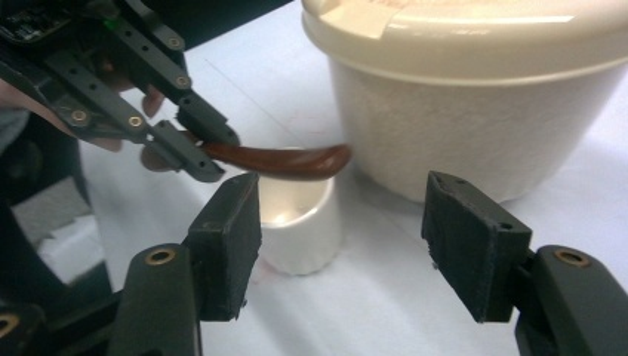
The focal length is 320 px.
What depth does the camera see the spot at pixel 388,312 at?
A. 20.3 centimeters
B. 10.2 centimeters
A

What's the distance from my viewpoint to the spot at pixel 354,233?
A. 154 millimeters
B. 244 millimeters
B

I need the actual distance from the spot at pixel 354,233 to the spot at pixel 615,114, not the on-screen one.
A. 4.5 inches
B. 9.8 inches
B

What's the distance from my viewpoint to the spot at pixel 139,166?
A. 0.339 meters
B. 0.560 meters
A

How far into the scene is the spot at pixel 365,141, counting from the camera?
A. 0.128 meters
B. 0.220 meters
B

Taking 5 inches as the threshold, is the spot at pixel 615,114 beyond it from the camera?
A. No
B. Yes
B

